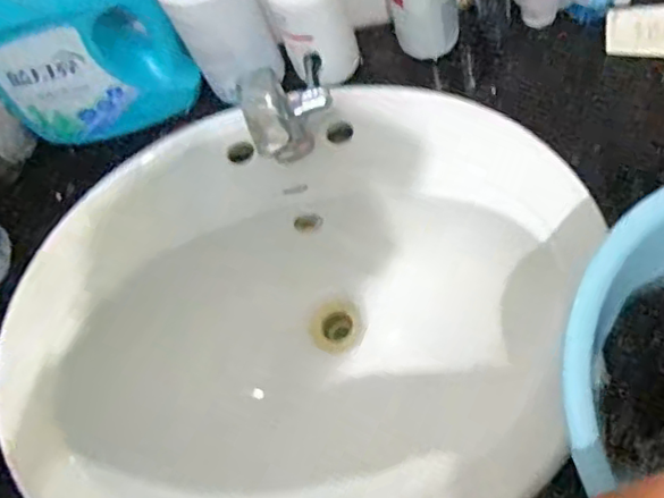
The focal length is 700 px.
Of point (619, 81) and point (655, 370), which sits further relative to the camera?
point (619, 81)

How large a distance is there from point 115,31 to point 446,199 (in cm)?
35.5

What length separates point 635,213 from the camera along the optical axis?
0.490 metres

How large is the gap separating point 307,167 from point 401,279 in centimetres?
14.9

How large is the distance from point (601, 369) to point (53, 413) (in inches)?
18.20

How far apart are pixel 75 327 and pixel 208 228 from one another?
0.466 feet

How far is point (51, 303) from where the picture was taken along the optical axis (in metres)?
0.688

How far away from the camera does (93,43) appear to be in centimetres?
65.7

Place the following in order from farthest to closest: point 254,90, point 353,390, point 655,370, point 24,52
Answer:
1. point 353,390
2. point 24,52
3. point 254,90
4. point 655,370

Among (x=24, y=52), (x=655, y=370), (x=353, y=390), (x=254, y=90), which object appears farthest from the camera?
(x=353, y=390)

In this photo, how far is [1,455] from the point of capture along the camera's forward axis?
2.159 feet

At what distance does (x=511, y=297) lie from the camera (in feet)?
2.228

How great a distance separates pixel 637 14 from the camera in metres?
0.692

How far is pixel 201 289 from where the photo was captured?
70.3 cm

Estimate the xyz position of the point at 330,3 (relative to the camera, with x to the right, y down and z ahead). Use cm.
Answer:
(0.0, -23.8, 66.5)

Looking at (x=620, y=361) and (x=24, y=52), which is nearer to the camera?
(x=620, y=361)

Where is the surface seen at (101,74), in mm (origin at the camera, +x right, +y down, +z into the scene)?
(-209, -165, 674)

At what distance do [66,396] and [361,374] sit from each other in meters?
0.262

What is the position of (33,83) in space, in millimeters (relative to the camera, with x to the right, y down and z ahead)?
(-270, -156, 682)

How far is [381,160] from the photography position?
2.339 feet

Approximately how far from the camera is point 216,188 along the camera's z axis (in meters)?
0.710

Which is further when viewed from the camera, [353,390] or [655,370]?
[353,390]

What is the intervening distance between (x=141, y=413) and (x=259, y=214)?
204 millimetres
